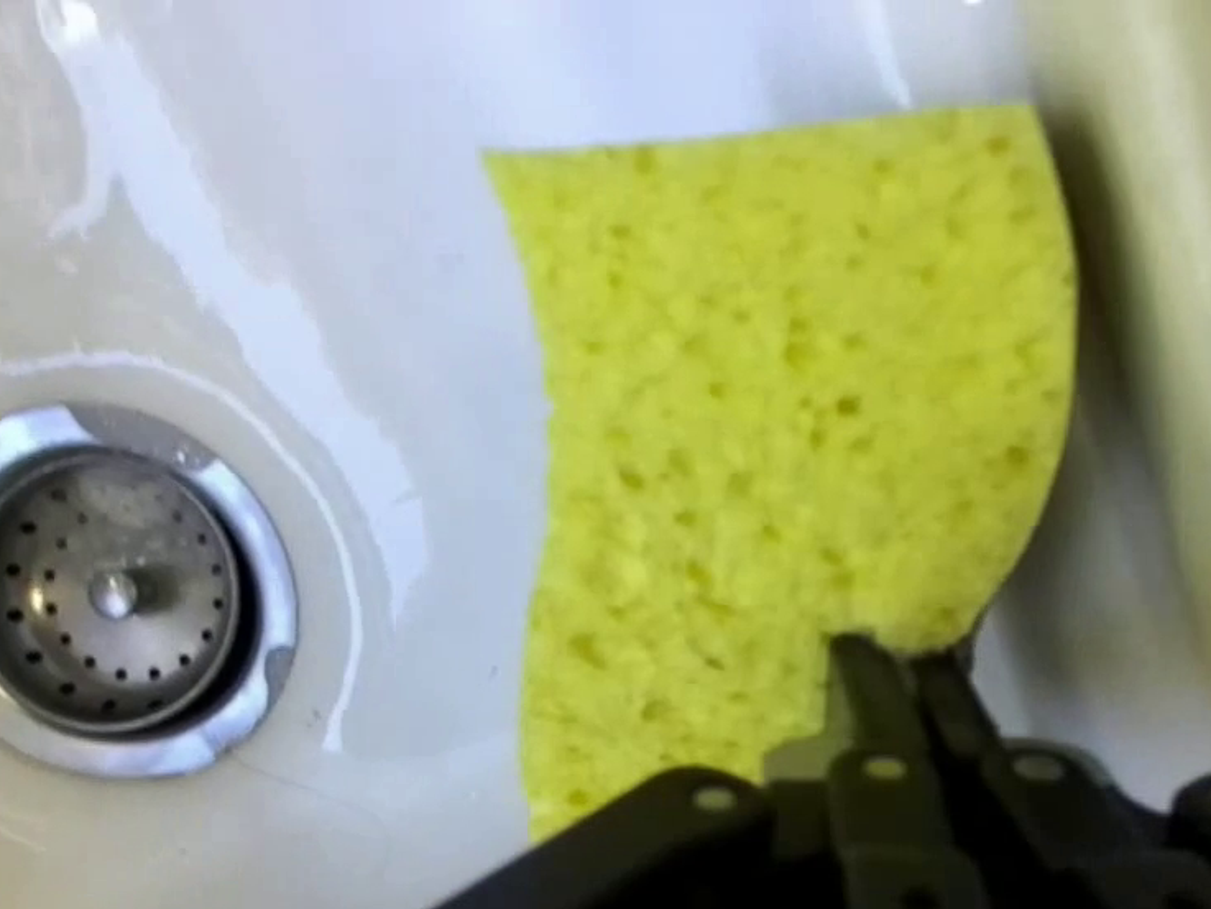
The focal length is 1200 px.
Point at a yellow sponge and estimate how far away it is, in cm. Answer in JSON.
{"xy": [791, 377], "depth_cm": 17.4}
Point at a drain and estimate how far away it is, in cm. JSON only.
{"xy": [102, 592], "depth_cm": 35.0}
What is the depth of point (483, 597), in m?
0.342
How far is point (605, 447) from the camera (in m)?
0.179
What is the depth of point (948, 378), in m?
0.170
